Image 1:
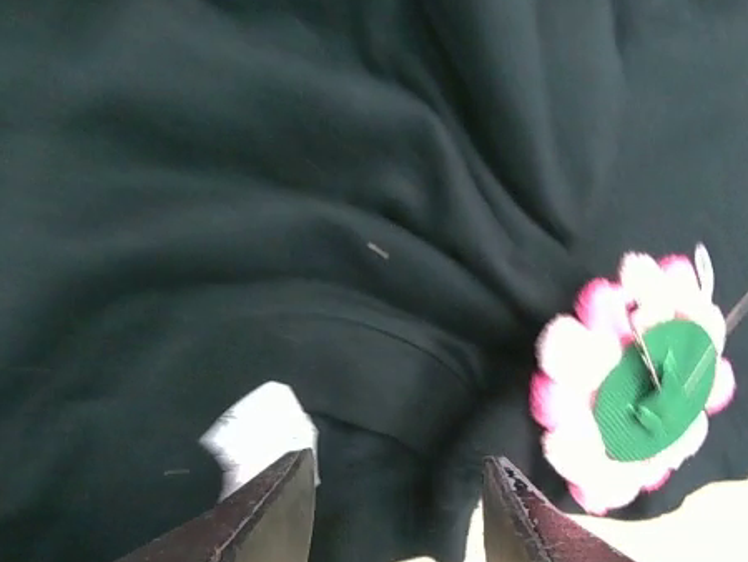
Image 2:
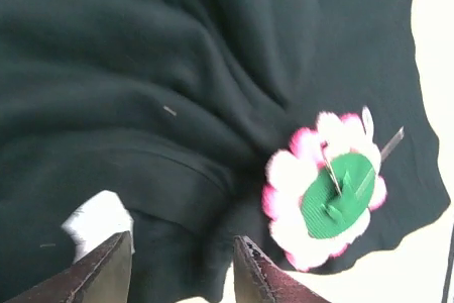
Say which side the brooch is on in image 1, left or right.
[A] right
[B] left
[A]
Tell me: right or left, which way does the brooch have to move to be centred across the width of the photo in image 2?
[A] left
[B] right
[A]
